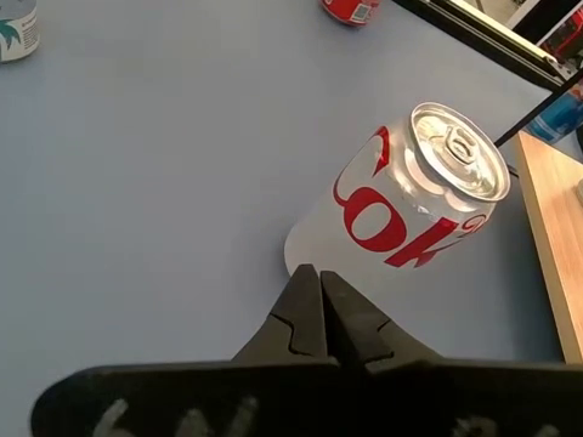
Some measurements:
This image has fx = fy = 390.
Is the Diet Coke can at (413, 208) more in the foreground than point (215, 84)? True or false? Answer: true
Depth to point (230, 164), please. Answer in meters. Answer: I'd estimate 0.27 m.
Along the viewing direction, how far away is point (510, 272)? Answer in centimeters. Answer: Depth: 34 cm.
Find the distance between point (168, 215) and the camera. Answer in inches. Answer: Its depth is about 9 in.
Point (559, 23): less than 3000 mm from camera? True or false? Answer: true
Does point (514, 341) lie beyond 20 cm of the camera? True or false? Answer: true
